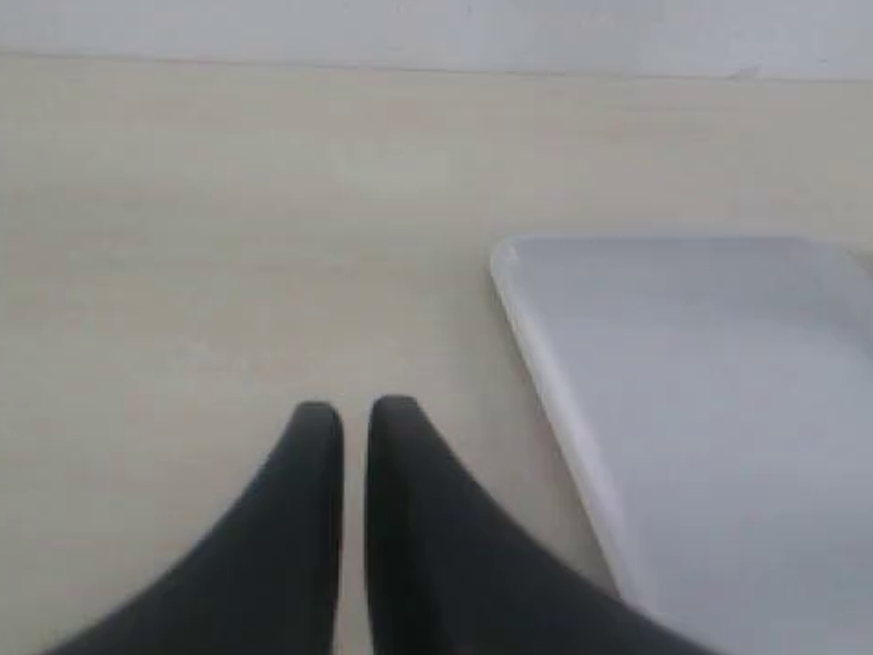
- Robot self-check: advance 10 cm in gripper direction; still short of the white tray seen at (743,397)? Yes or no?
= yes
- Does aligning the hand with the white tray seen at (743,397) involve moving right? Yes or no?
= yes
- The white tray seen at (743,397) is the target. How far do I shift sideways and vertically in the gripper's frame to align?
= right by 16.8 cm; down by 12.1 cm
